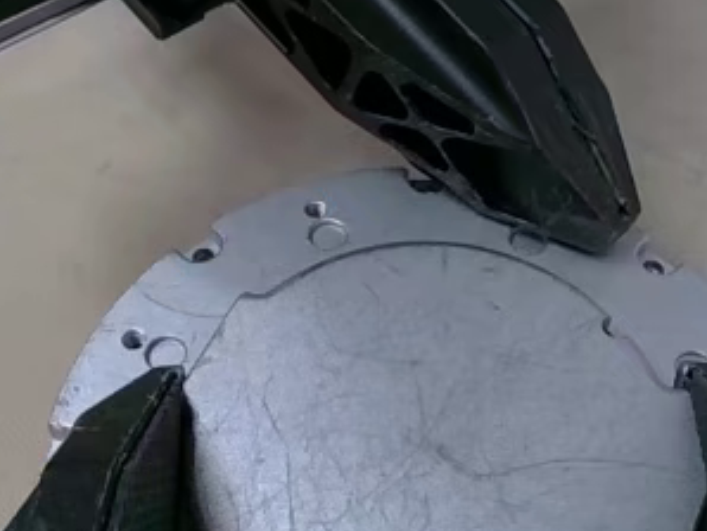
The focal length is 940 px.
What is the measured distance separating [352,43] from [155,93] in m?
0.078

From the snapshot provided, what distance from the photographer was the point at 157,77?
181mm

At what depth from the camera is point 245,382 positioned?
10.2 cm

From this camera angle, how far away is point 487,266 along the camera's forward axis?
111 millimetres

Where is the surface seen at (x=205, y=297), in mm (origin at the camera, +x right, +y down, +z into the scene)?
(-17, 4, 110)

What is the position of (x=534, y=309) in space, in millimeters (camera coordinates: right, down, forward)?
(20, 5, 107)

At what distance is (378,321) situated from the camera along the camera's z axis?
0.348 feet

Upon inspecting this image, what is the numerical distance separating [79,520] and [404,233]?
53mm

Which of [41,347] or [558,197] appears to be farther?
[41,347]

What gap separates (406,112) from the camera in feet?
0.377

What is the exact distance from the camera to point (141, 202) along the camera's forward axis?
6.45 inches

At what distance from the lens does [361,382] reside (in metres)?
0.101

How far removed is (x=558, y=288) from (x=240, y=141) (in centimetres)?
8.1

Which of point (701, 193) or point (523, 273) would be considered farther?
point (701, 193)

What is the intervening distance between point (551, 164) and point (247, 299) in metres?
0.038

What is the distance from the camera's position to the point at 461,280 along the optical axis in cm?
10.9

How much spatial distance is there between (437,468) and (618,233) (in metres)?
0.036

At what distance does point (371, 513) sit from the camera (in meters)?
0.093

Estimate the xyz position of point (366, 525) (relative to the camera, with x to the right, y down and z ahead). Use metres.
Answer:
(0.001, 0.025, 0.092)

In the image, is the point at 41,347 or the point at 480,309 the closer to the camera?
the point at 480,309

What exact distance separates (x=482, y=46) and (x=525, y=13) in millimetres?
10
